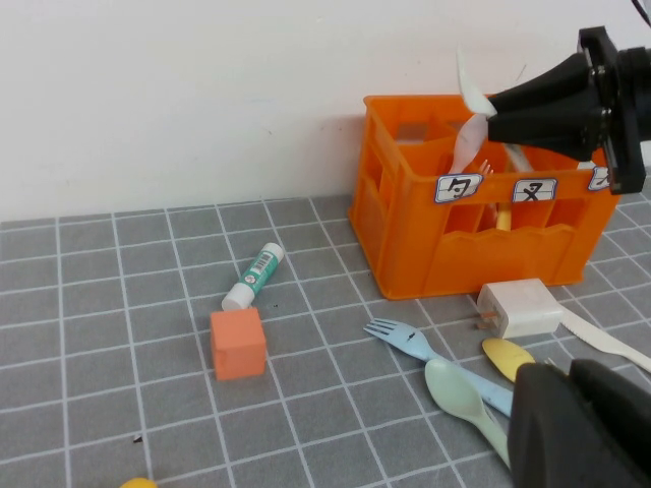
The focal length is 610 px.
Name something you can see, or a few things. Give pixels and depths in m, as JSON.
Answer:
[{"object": "holder", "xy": [407, 255], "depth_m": 0.519}]

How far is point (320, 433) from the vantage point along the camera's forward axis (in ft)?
1.448

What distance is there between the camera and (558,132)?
0.442m

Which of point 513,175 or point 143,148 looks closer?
point 513,175

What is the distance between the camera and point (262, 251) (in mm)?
564

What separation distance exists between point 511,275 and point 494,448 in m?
0.179

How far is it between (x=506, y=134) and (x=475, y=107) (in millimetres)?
31

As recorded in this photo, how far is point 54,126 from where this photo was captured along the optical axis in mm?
555

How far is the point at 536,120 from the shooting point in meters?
0.439

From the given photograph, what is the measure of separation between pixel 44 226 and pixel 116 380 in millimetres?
213

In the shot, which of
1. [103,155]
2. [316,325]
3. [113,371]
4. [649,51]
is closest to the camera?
[649,51]

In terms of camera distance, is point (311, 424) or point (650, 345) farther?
point (650, 345)

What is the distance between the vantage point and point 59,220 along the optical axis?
605mm

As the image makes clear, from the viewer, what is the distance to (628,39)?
0.656 meters

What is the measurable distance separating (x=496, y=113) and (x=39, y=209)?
17.11 inches

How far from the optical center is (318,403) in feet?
1.515

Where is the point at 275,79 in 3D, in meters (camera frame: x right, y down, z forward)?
(-0.044, -0.163, 0.580)

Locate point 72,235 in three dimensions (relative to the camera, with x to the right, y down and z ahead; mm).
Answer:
(-237, -17, 589)
